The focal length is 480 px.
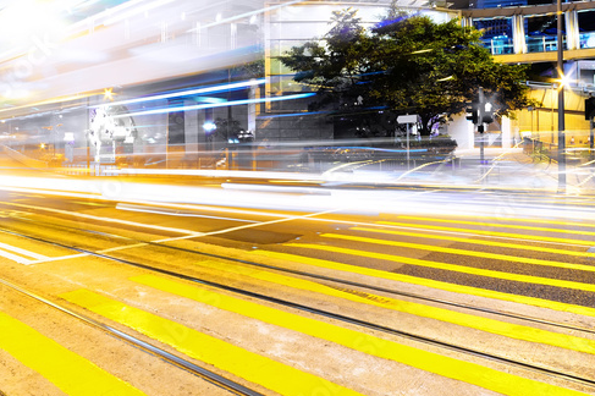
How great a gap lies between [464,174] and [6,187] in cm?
2413

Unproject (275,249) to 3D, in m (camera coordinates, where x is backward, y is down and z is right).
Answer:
(-9.23, 0.93, -0.48)

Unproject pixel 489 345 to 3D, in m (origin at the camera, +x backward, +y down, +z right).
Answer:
(-5.02, 1.39, 1.82)

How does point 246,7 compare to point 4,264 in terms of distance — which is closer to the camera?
point 4,264

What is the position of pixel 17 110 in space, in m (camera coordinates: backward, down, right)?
(-26.51, -5.21, -16.58)

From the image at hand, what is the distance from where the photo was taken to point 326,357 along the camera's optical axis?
4.69 m

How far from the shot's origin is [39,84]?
24.9 meters

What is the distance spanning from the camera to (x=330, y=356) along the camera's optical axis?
4.71 metres

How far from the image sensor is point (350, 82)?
3323 cm

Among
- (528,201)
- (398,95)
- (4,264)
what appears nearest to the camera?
(4,264)

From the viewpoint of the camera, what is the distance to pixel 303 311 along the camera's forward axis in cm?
591

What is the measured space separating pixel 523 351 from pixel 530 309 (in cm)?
127

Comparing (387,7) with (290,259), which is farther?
(387,7)

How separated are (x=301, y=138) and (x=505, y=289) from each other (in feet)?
110

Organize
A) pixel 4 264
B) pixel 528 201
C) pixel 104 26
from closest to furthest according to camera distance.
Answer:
1. pixel 4 264
2. pixel 528 201
3. pixel 104 26

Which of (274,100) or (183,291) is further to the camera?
(274,100)

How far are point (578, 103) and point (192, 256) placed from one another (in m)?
53.3

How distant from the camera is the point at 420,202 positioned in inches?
640

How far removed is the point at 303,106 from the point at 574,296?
34.0 metres

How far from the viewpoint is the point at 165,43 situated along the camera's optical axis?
24.0 m

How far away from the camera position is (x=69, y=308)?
585 cm

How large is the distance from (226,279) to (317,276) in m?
1.35

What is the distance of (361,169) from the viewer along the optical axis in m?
26.8
